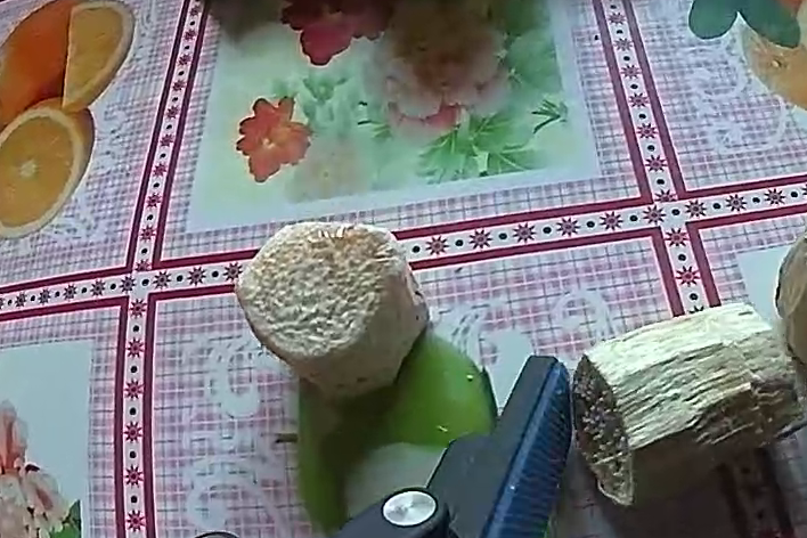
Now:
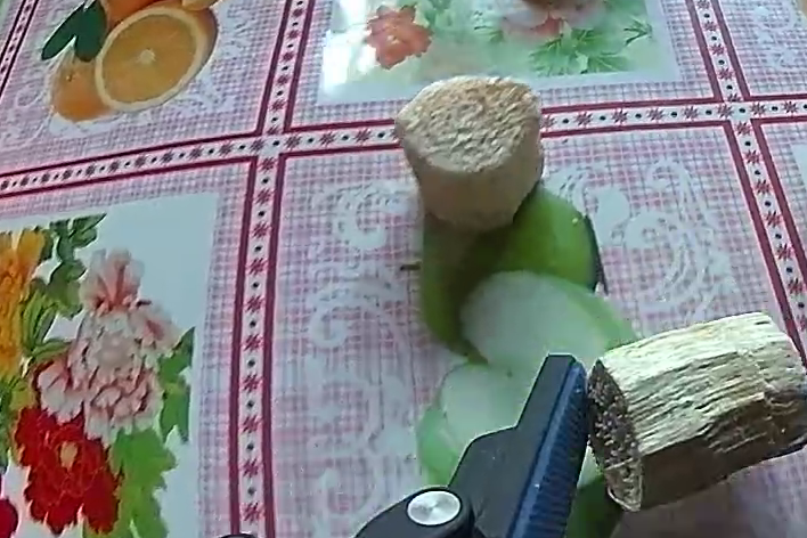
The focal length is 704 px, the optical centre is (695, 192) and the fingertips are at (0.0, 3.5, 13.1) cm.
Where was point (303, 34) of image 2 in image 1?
[176, 140]
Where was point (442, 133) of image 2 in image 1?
[285, 305]
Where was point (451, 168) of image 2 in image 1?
[297, 350]
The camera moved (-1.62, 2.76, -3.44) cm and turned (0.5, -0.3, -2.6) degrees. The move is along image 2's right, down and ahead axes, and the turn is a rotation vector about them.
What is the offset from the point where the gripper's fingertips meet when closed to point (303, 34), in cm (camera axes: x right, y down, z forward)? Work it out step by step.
In image 1: (176, 140)
Lens distortion: too large to triangulate
Estimated depth ≈ 17.7 cm
Right of the camera ≈ -11.3 cm
Down from the camera ≈ -4.6 cm
From the fingertips = (right, down, depth) − fingertips = (-11.3, -4.6, 17.7) − (0.0, 3.5, 13.1) = (-11.3, -8.1, 4.6) cm
Is that point where the fingertips would close? no
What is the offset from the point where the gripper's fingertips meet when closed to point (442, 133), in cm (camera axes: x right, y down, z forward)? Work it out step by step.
In image 1: (285, 305)
Lens distortion: large, but it mostly cancels out here
Without the rotation = (285, 305) rotated by (-0.5, 0.3, 2.6) degrees = (285, 292)
Disparity in y = 292 − 133 = 159 px
Pixels from centre = 292 − 192 = 100 px
Depth = (focal length × move down − pixels from centre × move ahead) / disparity = (704 × 2.76 − 100 × (-3.44)) / 159 = (1943.04 − (-344)) / 159 = 2287.04 / 159 = 14.4 cm
Right of the camera ≈ -5.4 cm
Down from the camera ≈ -1.3 cm
From the fingertips = (right, down, depth) − fingertips = (-5.4, -1.3, 14.4) − (0.0, 3.5, 13.1) = (-5.4, -4.8, 1.3) cm
Is that point where the fingertips would close? no
